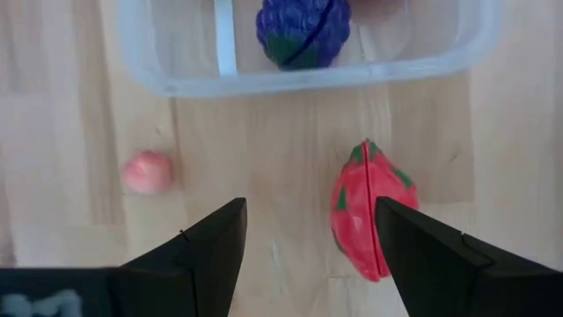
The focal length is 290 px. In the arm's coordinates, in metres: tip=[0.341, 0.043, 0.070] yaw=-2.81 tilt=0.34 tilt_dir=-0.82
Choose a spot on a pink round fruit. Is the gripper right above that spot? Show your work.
Pink round fruit: pixel (147, 172)
Going straight down, the gripper lands at: (316, 182)
Error right in the image ≈ -0.102 m
Error up in the image ≈ 0.008 m
Image right, in the arm's axes = (cos(yaw), sin(yaw)) = (cos(-2.81), sin(-2.81)) = (-0.946, -0.326)
Image up, in the arm's axes = (-sin(yaw), cos(yaw)) = (0.326, -0.946)
Move = error right × image right + error up × image up = -0.102 × (-0.946, -0.326) + 0.008 × (0.326, -0.946) = (0.099, 0.026) m
Goal = tip + move = (0.341, 0.043) + (0.099, 0.026) = (0.440, 0.069) m
Length of the move = √(0.099² + 0.026²) = 0.102 m
Lined up (within 0.02 m)? 0.102 ≥ 0.02, so no
